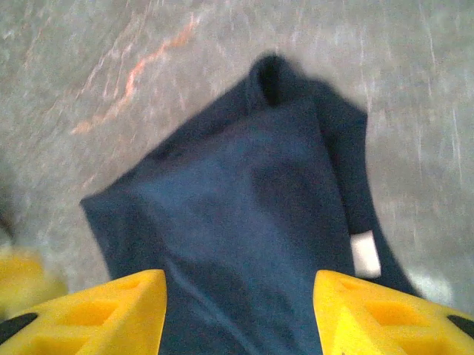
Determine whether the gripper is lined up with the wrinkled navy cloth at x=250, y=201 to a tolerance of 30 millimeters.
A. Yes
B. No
A.
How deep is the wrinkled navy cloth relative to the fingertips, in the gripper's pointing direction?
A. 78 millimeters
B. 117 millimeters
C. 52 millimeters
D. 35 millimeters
A.
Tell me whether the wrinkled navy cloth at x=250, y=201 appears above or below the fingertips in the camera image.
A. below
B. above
B.
